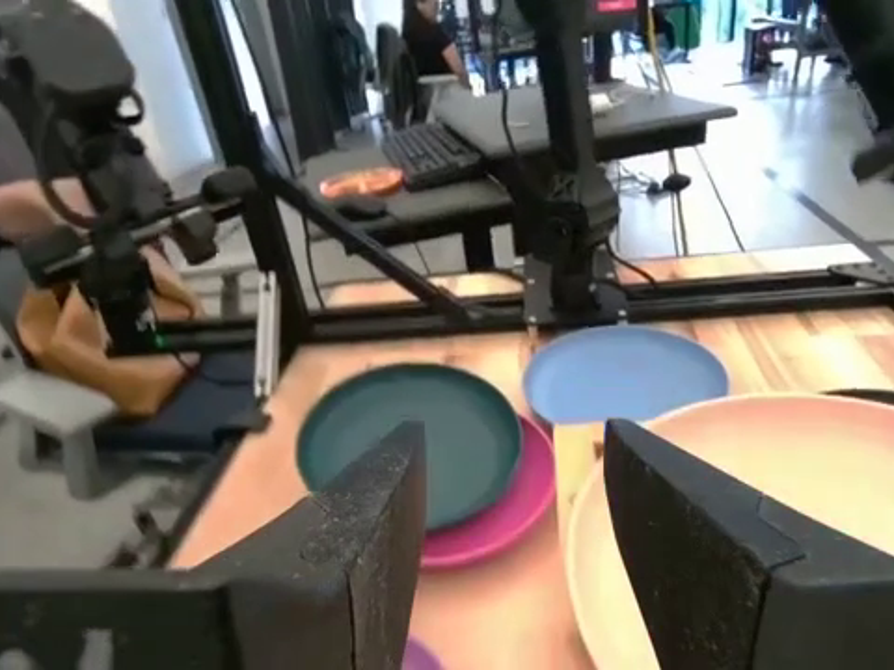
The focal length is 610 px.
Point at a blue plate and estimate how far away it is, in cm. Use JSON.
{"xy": [628, 373], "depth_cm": 63.1}
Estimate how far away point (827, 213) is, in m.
3.00
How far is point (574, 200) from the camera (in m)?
0.66
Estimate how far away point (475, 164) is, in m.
1.13
